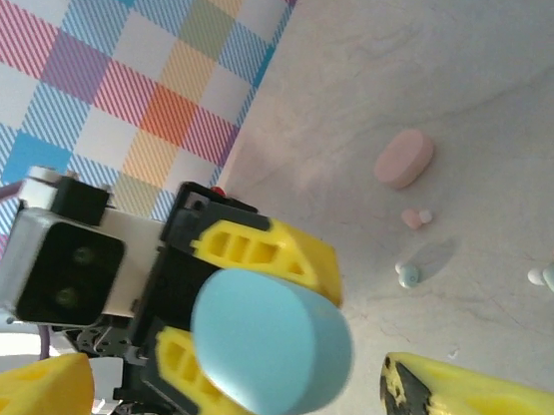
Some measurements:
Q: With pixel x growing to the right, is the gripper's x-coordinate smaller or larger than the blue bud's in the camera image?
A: Smaller.
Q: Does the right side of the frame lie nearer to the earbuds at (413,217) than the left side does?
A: Yes.
